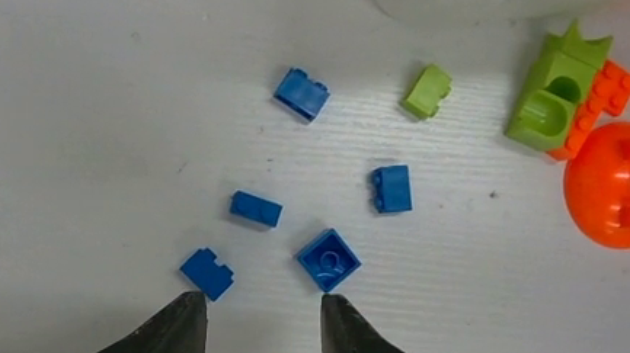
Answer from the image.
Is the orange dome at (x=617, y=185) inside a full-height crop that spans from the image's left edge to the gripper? no
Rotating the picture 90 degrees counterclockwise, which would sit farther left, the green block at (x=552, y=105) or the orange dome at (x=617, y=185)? the green block
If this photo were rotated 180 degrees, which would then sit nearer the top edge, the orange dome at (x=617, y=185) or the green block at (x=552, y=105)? the orange dome
